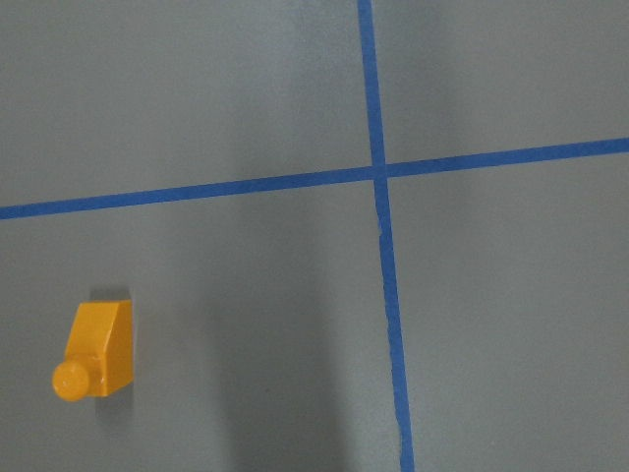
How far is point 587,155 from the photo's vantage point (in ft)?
1.032

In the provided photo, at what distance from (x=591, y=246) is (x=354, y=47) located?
0.219m

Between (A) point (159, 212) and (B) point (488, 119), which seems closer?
(B) point (488, 119)

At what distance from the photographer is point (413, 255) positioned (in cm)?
32.7

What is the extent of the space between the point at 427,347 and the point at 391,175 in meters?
0.126

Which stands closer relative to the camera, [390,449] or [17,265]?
[390,449]

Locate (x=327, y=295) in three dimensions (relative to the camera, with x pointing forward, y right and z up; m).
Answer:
(0.333, 0.009, -0.045)

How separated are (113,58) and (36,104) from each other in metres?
0.073

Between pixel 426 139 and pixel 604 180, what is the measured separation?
125mm

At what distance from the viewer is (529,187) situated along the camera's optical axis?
0.319 metres

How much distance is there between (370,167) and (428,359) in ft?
0.473

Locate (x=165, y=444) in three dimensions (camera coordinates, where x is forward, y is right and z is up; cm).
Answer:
(34.6, -11.4, -16.0)

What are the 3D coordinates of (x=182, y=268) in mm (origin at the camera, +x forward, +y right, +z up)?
(345, -101, -26)

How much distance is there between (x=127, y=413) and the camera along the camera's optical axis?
349 millimetres

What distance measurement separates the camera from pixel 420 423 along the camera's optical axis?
325 mm

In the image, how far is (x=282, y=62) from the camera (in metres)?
0.338

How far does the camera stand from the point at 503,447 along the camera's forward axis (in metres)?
0.319

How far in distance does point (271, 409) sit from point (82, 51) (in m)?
0.312

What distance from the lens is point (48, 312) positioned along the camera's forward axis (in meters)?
0.357

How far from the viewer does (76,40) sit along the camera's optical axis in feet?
1.168
